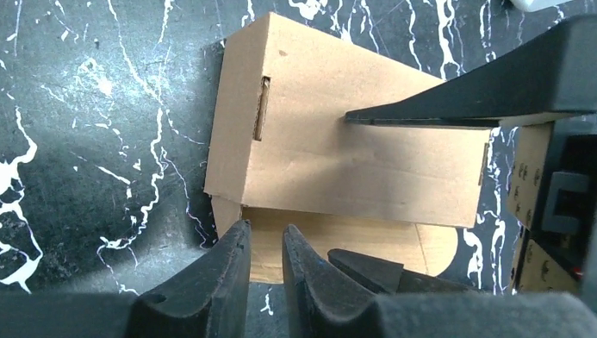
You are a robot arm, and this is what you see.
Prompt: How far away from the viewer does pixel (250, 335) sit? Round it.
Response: about 0.24 m

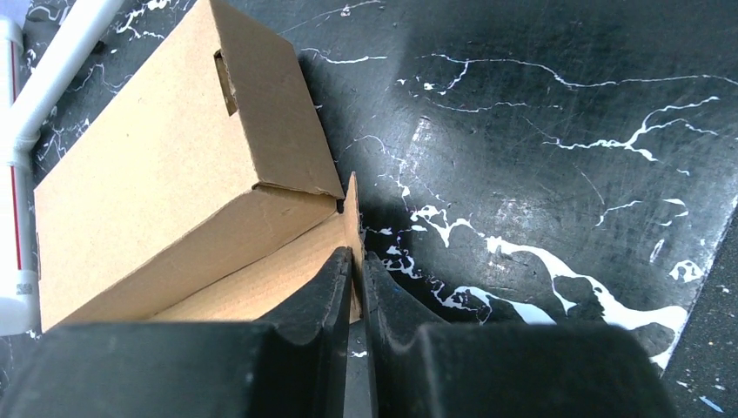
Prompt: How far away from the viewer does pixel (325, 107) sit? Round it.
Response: about 0.18 m

